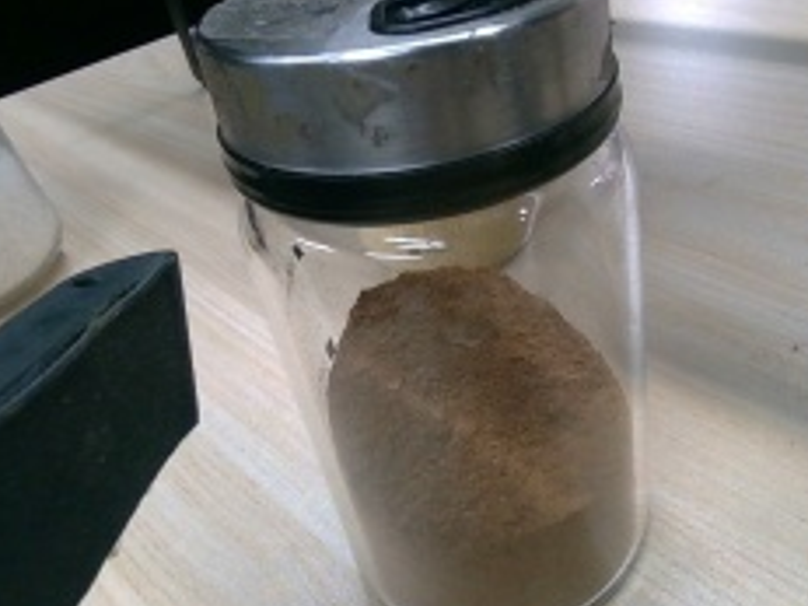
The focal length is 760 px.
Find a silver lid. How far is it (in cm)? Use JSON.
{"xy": [397, 57], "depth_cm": 7.9}
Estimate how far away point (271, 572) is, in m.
0.154
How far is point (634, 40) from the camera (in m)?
0.379
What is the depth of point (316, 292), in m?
0.100
